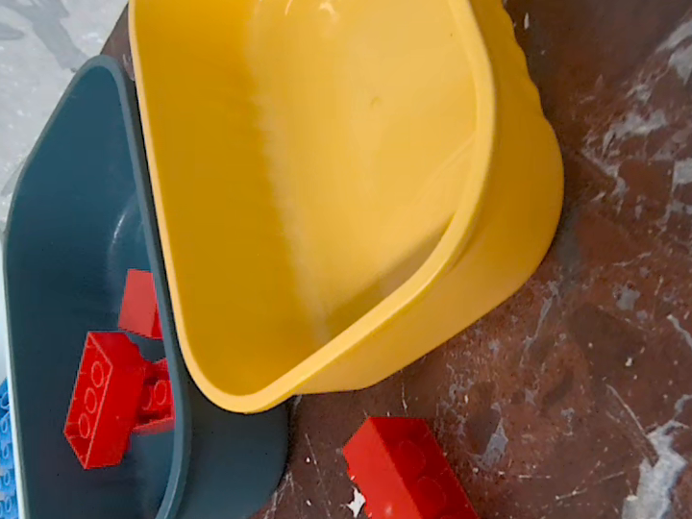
- Q: distance between the surface at <381, 347> and the surface at <687, 515>?
- about 4.3in
- For this image, determine the depth of the surface at <687, 515>.
- about 6.9in
- camera to the surface at <610, 513> distance pls
- about 7.6in
- From where this photo was taken, how far away is the surface at <671, 18>?
- about 8.3in
- Work out how far the surface at <185, 390> is from the camera's viewpoint.
- about 10.6in
- Estimate depth: the surface at <622, 255>.
- about 8.1in
- How big is the depth gap between the surface at <192, 321> and the surface at <381, 347>?
- about 2.2in
